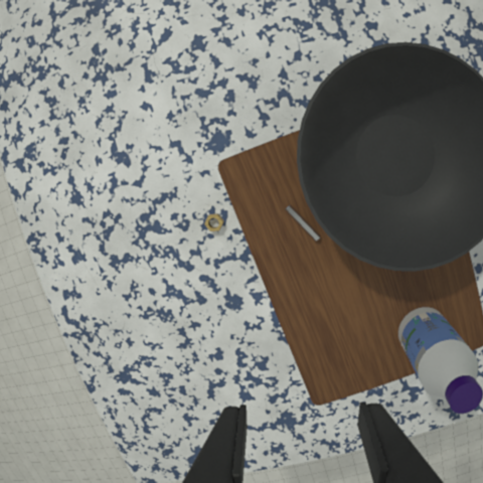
What's the sideways correction so the jaws line up with the bowl seen at (x=406, y=156)?
Answer: right by 12.2 cm
I want to know how far the driver bit seen at (x=303, y=222) is from the camera.
Answer: 41.8 cm
If we only count the gripper's forward direction, how far is the bowl seen at (x=406, y=156) from the fingertips?
Answer: 29.8 cm
What's the sideways correction so the jaws line up with the nut seen at (x=210, y=226)?
Answer: left by 7.0 cm
The bottle seen at (x=441, y=359) sideways from the fingers: how far?
Answer: right by 13.5 cm
how far forward must the claw go to be level with the bottle seen at (x=441, y=359)
Answer: 19.3 cm
How much approach distance remains between the fingertips and the nut seen at (x=210, y=226)?
Answer: 30.6 cm
